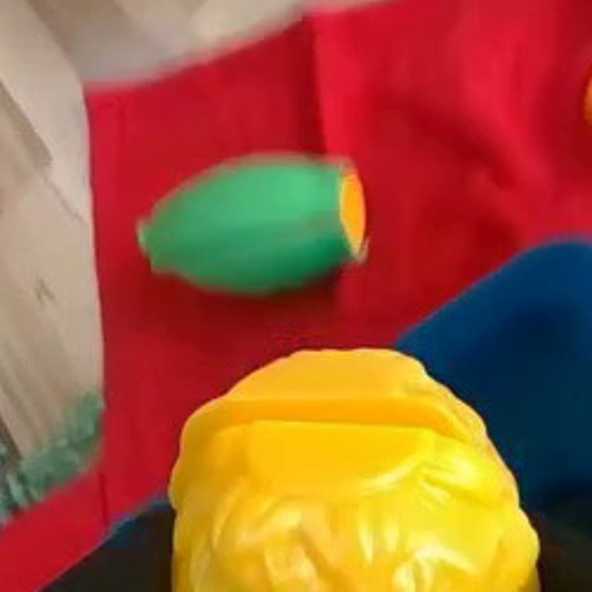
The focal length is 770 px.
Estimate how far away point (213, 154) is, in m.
0.325
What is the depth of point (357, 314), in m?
0.293
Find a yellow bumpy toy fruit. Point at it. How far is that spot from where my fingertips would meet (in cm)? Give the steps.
Where the fingertips would meet: at (354, 541), depth ≈ 10.9 cm
Yellow bumpy toy fruit: at (354, 538), depth ≈ 8.0 cm
Forward = object depth - fingertip depth = 8.0 - 10.9 = -2.9 cm
Right of the fingertips ≈ -0.3 cm
Down from the fingertips ≈ -0.5 cm
Straight-line distance = √(forward² + right² + down²) = √((-2.9)² + (-0.3)² + (-0.5)²) = 3.0 cm
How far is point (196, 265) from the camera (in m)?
0.290
